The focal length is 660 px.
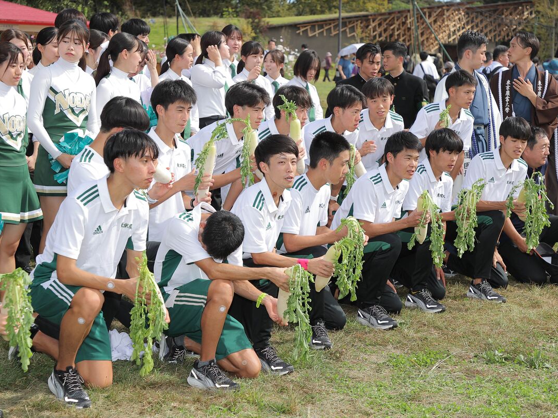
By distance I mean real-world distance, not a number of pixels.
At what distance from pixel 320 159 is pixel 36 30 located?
1016 centimetres

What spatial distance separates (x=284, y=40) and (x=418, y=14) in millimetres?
8034

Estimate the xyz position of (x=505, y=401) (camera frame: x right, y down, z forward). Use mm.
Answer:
(1489, 1264, 4335)

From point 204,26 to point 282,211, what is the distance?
33.7 meters

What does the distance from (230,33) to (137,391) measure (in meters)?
5.82

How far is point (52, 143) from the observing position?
216 inches

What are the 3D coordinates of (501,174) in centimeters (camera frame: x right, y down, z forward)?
(230, -36, 684)

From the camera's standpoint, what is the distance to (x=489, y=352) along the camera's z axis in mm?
5058

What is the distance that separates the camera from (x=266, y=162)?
514 centimetres

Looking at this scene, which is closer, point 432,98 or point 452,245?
point 452,245

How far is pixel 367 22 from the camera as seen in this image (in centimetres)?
4056

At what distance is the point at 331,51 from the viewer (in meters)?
41.4

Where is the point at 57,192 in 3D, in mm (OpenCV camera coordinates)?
(-1915, -147, 5712)

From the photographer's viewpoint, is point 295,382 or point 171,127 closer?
point 295,382

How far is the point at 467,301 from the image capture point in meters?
6.44

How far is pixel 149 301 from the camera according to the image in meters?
4.05

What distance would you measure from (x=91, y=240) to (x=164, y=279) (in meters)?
0.76

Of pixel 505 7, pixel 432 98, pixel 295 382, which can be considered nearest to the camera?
pixel 295 382

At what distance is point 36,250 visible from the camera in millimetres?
7220

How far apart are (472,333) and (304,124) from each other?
263 cm

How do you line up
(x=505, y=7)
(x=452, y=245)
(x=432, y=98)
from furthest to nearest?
(x=505, y=7), (x=432, y=98), (x=452, y=245)

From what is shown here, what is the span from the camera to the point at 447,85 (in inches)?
287

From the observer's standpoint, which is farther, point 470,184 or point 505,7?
point 505,7
